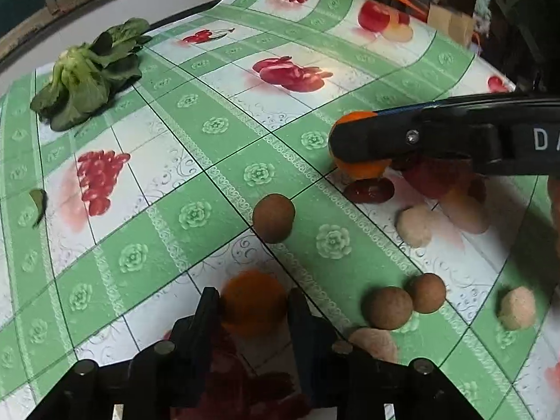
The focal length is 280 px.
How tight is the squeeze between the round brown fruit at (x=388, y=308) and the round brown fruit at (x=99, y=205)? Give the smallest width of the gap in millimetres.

About 180 millimeters

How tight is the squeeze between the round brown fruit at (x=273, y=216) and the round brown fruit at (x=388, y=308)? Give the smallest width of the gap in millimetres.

About 52 millimeters

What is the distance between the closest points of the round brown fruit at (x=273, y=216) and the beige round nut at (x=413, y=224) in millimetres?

About 60 millimeters

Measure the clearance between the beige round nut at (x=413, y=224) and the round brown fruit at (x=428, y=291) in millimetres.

About 23 millimeters

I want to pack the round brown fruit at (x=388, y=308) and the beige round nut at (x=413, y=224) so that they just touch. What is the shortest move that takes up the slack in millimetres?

About 34 millimeters

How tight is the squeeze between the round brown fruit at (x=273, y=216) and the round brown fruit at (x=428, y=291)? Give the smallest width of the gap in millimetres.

About 68 millimeters

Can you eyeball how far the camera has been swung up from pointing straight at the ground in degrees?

About 33°

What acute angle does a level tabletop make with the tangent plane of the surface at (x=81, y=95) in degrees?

About 40°

